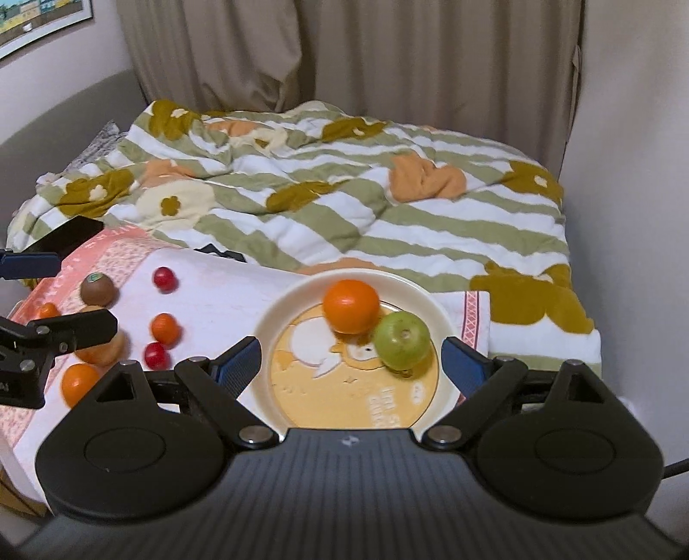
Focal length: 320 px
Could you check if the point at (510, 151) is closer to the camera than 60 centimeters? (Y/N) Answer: N.
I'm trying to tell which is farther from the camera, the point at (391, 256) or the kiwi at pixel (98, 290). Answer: Depth comparison of the point at (391, 256) and the kiwi at pixel (98, 290): the farther is the point at (391, 256).
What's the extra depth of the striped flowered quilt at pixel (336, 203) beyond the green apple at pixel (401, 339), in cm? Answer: Relative to the green apple at pixel (401, 339), the striped flowered quilt at pixel (336, 203) is further back by 46.1 centimeters.
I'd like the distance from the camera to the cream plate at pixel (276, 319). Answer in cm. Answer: The cream plate at pixel (276, 319) is at a depth of 31.6 centimeters.
